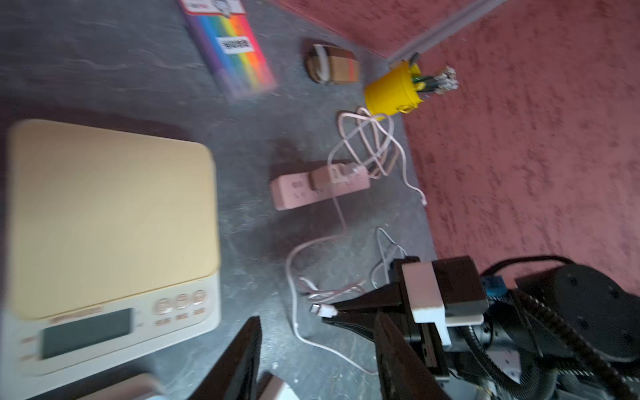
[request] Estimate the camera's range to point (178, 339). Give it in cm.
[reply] 20.2 centimetres
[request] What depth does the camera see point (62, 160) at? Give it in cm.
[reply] 15.9 centimetres
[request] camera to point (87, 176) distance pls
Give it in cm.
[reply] 16.6 centimetres
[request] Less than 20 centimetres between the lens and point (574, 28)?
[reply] no
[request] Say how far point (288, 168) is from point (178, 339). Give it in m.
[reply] 0.237 metres
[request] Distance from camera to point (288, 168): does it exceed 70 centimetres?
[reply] no
